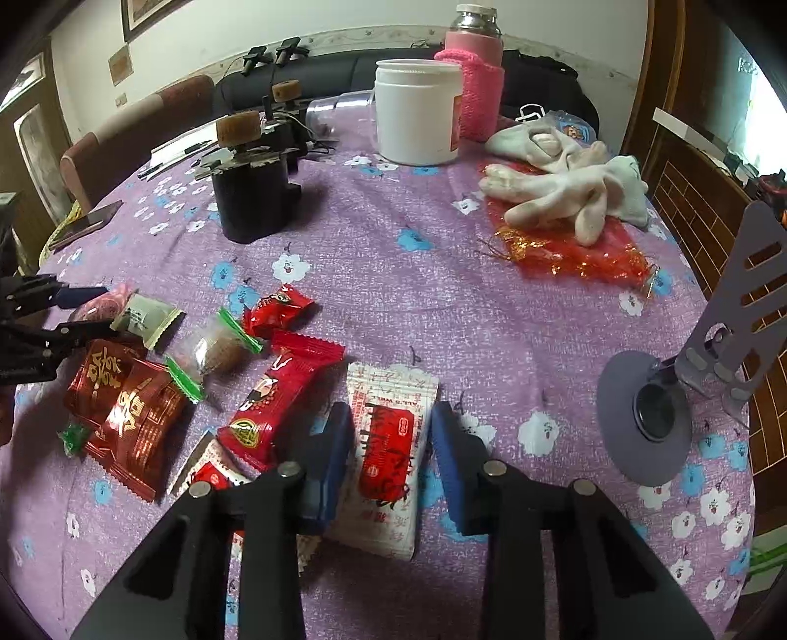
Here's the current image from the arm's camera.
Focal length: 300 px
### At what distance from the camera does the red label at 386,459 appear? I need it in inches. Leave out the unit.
4.0

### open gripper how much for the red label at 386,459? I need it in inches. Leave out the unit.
0.6

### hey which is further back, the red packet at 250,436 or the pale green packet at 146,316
pale green packet

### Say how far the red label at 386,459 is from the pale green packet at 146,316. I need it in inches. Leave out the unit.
6.7

